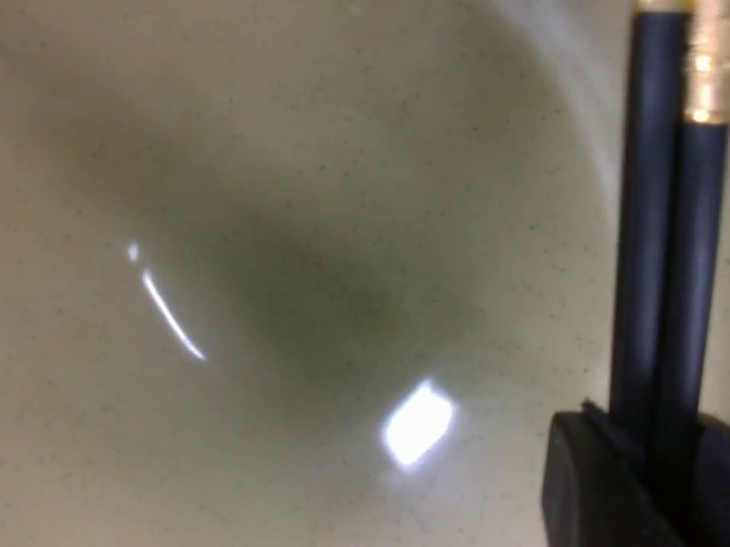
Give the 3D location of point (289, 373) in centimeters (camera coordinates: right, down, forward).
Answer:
(-2.1, 2.8, 19.0)

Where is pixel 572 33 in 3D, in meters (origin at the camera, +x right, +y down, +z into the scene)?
(0.050, -0.058, 0.167)

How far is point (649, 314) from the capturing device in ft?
0.330

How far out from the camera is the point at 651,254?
9.9 centimetres

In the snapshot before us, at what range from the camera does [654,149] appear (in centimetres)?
9.7

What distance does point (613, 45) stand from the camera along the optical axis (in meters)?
0.166

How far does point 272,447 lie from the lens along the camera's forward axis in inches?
7.59

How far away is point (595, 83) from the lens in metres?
0.168

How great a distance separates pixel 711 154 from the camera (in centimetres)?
9.5

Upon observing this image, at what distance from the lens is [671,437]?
100mm

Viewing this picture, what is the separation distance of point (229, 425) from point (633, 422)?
121 millimetres

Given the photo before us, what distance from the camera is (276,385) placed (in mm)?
191

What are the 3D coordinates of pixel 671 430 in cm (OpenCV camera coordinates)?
(4.5, 2.3, 10.0)
